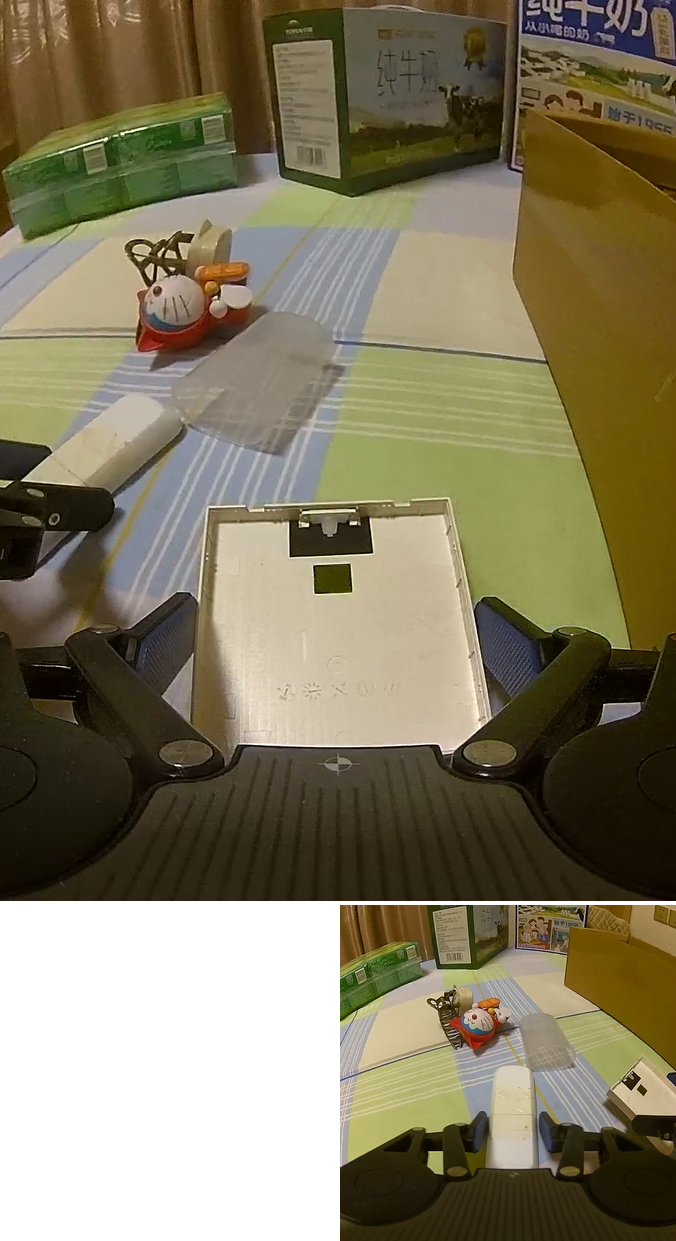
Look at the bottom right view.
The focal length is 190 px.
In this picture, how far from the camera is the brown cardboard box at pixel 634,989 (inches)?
8.5 in.
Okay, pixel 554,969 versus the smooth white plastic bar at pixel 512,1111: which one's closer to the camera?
The smooth white plastic bar at pixel 512,1111.
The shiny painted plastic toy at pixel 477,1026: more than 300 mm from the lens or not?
No.
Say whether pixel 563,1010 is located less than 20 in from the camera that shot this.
Yes.
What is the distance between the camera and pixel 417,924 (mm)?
892 mm.
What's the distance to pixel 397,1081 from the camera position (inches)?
7.9 in.
